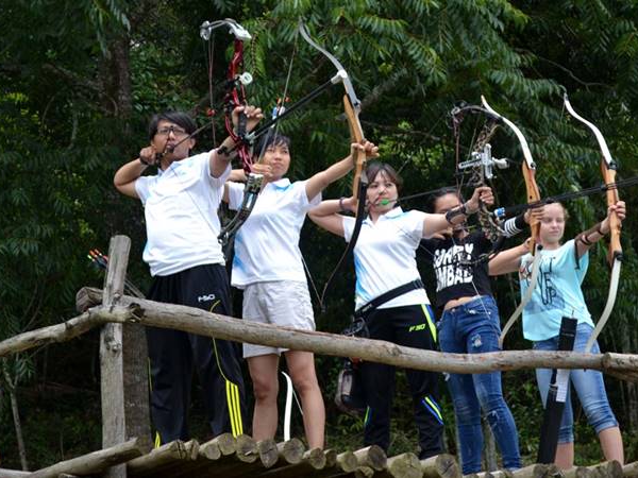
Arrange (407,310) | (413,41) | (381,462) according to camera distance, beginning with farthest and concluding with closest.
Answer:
(413,41), (407,310), (381,462)

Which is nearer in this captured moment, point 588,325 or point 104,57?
point 588,325

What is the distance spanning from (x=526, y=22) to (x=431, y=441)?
25.3ft

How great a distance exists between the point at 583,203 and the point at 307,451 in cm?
887

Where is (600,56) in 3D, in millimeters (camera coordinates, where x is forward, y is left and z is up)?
(20504, -2175, 1410)

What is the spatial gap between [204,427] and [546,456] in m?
11.4

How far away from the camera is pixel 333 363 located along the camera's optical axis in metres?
24.1

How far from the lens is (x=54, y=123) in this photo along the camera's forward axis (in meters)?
20.6

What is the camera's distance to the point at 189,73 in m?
21.1

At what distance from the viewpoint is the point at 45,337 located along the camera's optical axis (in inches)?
396

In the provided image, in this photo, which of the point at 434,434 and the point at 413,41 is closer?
the point at 434,434

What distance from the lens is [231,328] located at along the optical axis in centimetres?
966

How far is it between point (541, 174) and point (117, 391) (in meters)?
9.21

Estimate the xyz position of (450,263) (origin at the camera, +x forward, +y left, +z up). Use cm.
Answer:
(1205, -60, -11)

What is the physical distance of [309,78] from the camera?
58.8 feet

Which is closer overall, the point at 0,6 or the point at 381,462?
the point at 381,462

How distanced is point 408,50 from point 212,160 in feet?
20.2

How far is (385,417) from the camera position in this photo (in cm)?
1171

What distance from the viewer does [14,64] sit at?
20.1m

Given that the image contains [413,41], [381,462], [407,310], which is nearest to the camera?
[381,462]

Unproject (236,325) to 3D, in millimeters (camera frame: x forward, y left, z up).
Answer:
(9711, 302, -317)

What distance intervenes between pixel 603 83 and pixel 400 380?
4130mm

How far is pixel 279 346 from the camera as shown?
10.1 m
